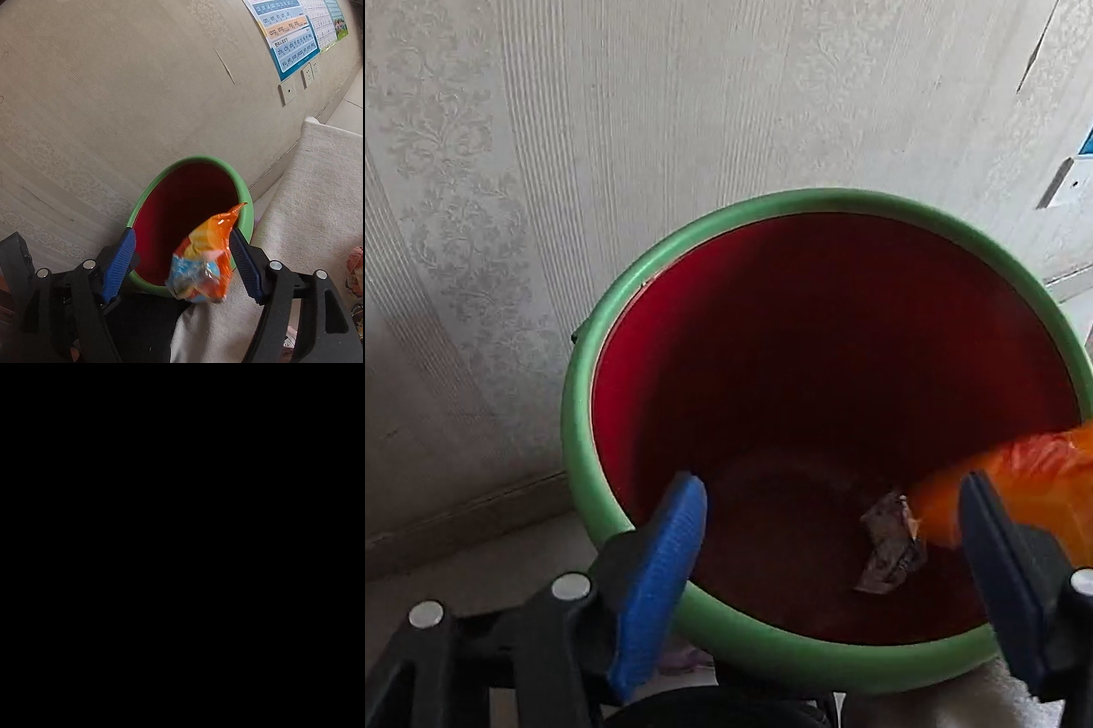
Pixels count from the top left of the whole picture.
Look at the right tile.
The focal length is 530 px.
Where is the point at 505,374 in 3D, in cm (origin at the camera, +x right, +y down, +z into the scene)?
(-18.9, 1.0, 41.8)

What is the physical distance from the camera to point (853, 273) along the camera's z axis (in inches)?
11.96

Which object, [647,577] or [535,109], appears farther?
[535,109]

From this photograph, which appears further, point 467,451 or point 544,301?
point 467,451

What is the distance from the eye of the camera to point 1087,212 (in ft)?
2.200

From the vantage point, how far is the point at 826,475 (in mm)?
388

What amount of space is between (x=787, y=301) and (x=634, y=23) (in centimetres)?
19.0

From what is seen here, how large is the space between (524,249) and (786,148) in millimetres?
197

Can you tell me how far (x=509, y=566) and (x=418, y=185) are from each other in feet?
1.630

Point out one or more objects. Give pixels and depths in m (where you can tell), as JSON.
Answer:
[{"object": "small crumpled silver wrapper", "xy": [888, 549]}, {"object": "bin", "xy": [599, 360], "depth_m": 0.220}]

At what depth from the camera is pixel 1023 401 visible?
25.4cm

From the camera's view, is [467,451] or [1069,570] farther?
[467,451]

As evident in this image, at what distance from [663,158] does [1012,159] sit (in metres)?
0.388

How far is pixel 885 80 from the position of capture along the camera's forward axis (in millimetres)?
337

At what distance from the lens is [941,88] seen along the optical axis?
36.3 cm

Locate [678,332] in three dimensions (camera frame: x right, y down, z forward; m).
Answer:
(-0.029, -0.018, 0.292)

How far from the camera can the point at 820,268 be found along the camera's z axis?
30.4cm

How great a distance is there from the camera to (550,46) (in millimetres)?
232
